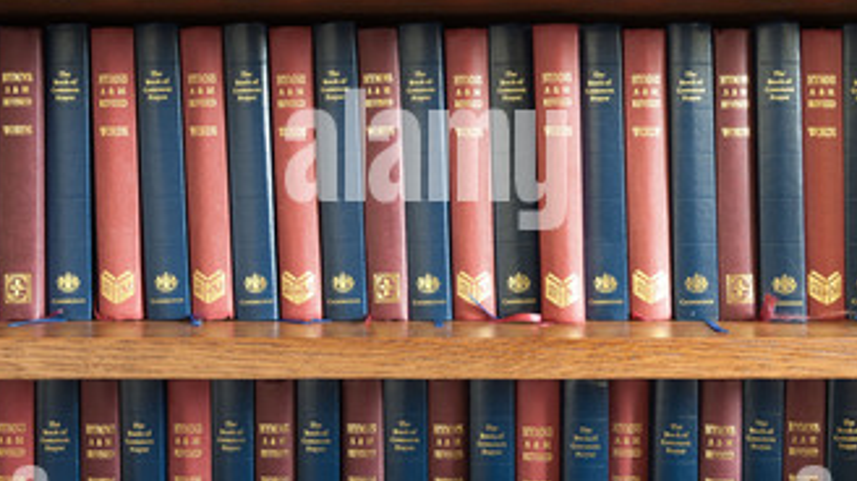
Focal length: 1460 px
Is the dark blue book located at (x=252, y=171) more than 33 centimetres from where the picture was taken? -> Yes.
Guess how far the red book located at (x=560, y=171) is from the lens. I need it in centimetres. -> Around 75.7 centimetres.
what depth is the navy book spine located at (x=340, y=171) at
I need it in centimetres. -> 76.1 centimetres.
